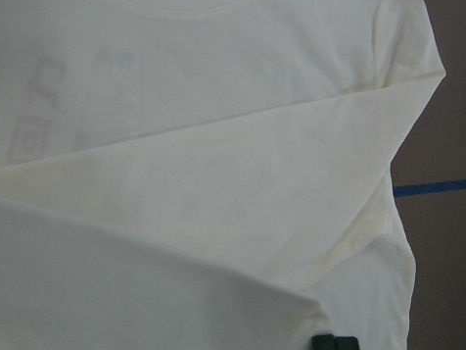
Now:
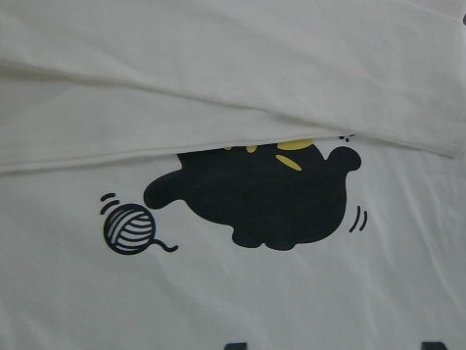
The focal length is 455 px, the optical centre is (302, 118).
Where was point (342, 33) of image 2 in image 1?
[258, 200]
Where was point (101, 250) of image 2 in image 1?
out of view
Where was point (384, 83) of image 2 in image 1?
[302, 243]
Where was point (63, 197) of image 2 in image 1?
out of view
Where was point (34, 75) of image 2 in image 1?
out of view
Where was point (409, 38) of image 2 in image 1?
[333, 191]
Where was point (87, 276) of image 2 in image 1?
out of view
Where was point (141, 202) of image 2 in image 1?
out of view
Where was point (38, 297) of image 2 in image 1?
out of view
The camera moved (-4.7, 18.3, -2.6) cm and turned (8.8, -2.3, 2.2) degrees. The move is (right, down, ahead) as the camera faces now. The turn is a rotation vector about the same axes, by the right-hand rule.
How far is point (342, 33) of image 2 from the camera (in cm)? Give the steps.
In image 1: (258, 200)
Lens distortion: small
Corrected for the turn = (258, 200) rotated by (-8.8, 2.3, -2.2) degrees = (280, 276)
Shift in y = 276 - 33 = 243 px
Pixels from centre = 276 - 118 = 158 px
Depth = (focal length · move down - pixels from centre · move ahead) / shift = (455 · 18.3 - 158 · (-2.6)) / 243 = (8326.5 - (-410.8)) / 243 = 8737.3 / 243 = 36.0 cm
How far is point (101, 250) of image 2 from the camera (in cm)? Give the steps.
In image 1: out of view, so can't triangulate
Estimated depth ≈ 27.6 cm
